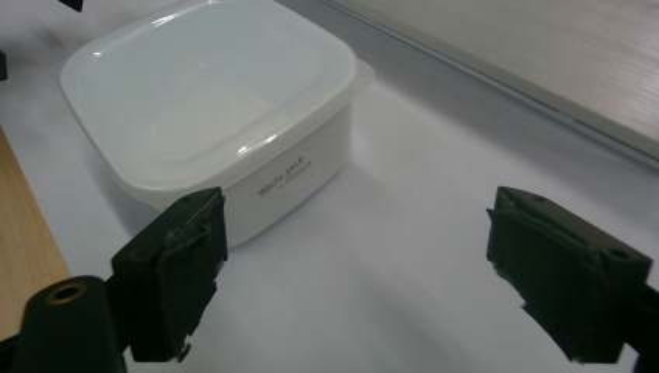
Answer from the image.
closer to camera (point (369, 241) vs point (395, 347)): point (395, 347)
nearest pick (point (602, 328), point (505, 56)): point (602, 328)
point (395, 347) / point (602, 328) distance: 9.2 cm
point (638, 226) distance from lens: 16.5 cm
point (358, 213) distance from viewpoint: 18.0 cm
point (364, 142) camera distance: 20.8 cm
